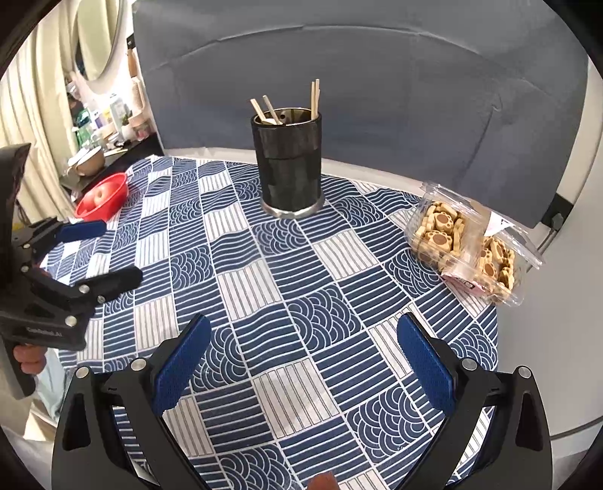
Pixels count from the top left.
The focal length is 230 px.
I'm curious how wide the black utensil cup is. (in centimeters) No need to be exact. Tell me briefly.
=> 10 cm wide.
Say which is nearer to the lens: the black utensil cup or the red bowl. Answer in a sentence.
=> The black utensil cup is closer.
